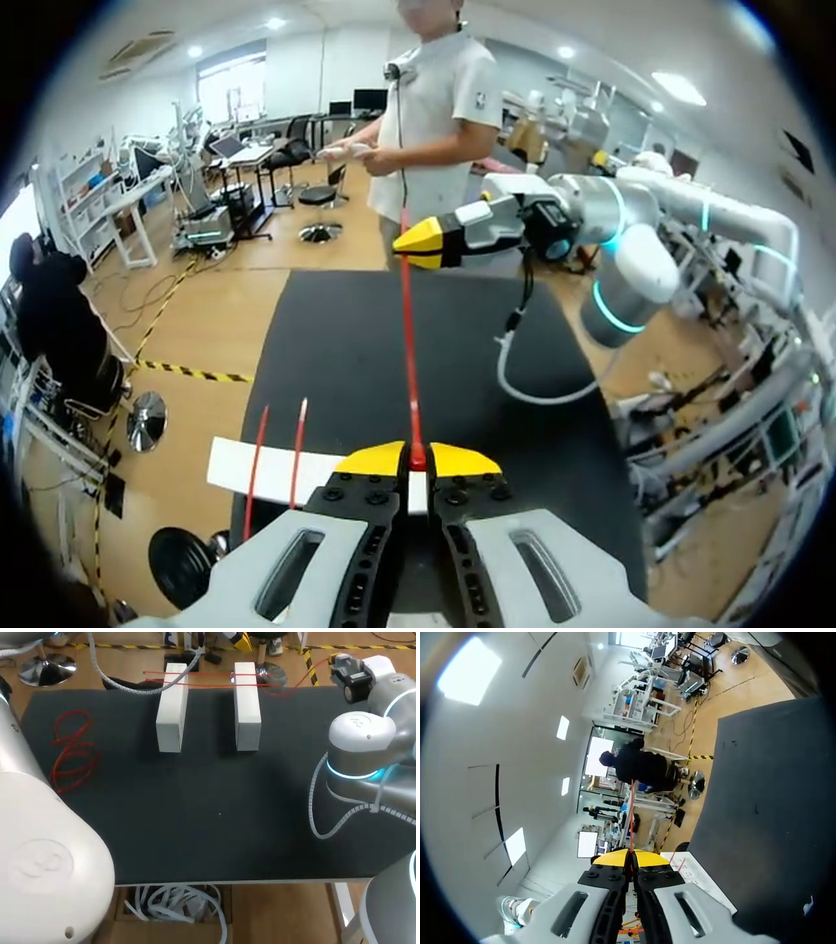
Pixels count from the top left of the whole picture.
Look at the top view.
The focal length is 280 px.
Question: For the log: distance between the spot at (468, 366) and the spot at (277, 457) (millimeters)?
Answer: I get 361 millimeters.

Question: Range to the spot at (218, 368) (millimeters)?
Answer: Depth: 1237 millimeters.

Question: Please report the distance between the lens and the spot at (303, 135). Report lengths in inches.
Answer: It's 91.3 inches away.

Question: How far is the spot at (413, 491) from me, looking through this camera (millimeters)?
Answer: Looks like 252 millimeters.

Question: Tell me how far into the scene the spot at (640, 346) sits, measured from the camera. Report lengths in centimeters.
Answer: Somewhere near 170.0 centimeters.

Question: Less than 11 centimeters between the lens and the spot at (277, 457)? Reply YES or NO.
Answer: NO

